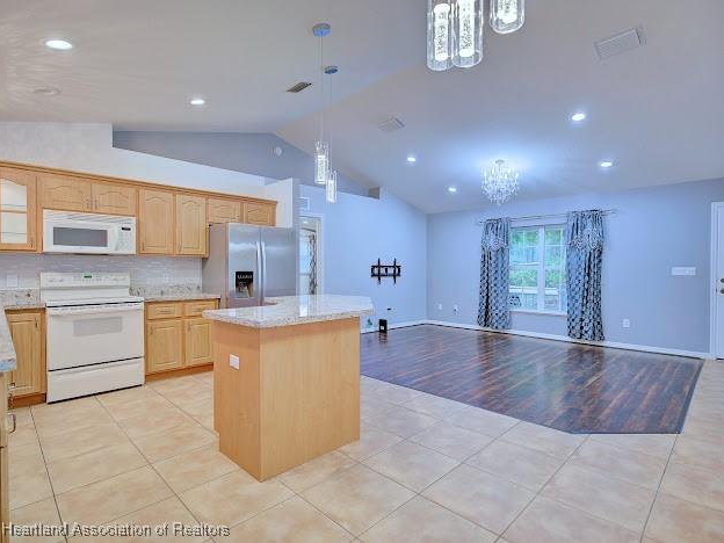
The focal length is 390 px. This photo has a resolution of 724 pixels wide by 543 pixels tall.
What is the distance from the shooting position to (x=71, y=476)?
2.30 meters

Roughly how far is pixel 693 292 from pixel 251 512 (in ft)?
20.5

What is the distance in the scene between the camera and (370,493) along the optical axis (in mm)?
2145

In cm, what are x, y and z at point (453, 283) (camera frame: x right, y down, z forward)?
(187, 25, 803)

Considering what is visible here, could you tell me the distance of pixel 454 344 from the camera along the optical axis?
625 centimetres

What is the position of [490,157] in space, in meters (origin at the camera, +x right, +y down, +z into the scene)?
(1.85, -1.65, 5.64)

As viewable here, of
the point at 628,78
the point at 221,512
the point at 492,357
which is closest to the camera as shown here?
the point at 221,512

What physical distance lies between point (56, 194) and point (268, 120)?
247cm

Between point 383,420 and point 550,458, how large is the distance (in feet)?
4.01

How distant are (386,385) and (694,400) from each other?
2.89 m

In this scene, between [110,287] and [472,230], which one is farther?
[472,230]

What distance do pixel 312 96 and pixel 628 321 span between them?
5.56m

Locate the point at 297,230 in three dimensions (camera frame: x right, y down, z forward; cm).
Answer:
(-85, -54, 513)

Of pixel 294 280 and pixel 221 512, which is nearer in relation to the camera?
pixel 221 512

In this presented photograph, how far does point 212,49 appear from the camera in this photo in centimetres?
275

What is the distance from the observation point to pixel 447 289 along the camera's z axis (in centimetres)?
813

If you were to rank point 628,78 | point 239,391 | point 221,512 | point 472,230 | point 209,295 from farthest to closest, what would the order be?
point 472,230 > point 209,295 > point 628,78 > point 239,391 > point 221,512

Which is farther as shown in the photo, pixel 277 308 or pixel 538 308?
pixel 538 308

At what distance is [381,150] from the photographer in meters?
6.06

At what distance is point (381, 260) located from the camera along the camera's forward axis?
751cm

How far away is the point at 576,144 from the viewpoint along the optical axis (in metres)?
4.92

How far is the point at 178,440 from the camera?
110 inches

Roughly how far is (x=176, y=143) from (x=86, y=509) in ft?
13.7
